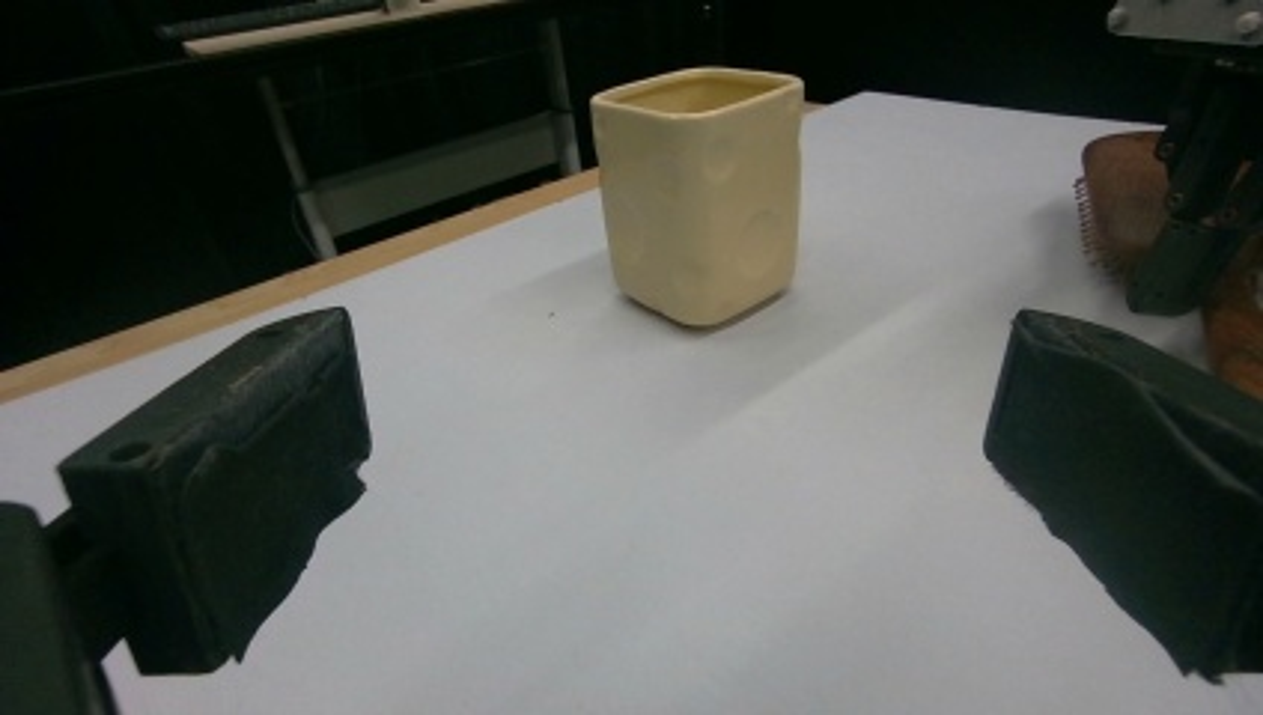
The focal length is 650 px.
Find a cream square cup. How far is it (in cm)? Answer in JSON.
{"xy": [695, 126], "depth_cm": 26.9}
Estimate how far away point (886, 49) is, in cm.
110.4
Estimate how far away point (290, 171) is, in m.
1.49
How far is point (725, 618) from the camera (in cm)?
19.8
